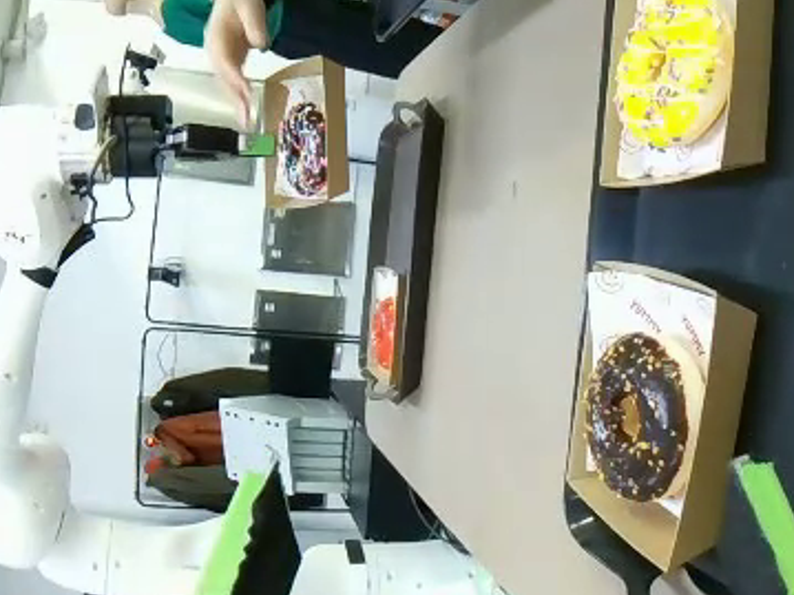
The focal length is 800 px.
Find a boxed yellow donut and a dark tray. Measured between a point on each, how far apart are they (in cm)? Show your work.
Boxed yellow donut: at (691, 27), depth: about 40.7 cm
Dark tray: at (401, 248), depth: about 104.8 cm
Gap across the image: about 24.6 cm
Depth gap = 104.8 - 40.7 = 64.1 cm
Distance = sqrt(gap across the image^2 + depth gap^2) = sqrt(24.6^2 + 64.1^2) = 68.7 cm
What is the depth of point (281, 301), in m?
4.369
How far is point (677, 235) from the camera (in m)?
0.460
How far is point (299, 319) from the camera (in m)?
4.403
